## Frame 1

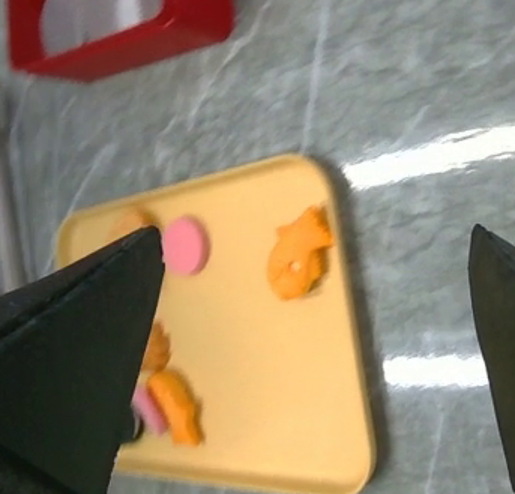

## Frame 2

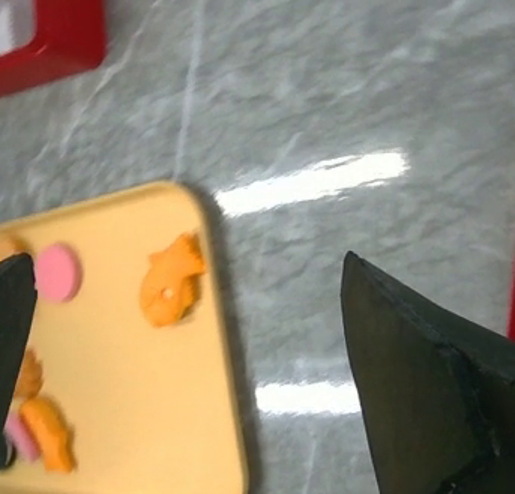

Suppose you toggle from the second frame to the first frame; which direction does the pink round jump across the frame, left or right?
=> right
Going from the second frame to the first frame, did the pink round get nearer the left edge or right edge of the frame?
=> right edge
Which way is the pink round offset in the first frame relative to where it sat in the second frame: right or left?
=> right
